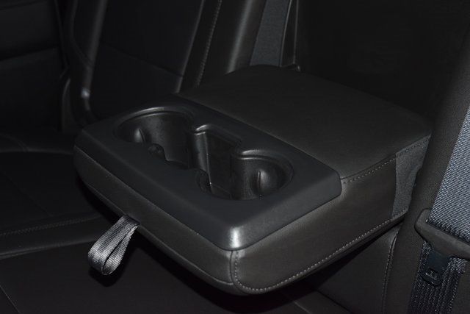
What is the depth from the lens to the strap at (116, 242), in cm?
68.1
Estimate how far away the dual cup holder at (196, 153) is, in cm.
71.4
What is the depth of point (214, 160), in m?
0.681
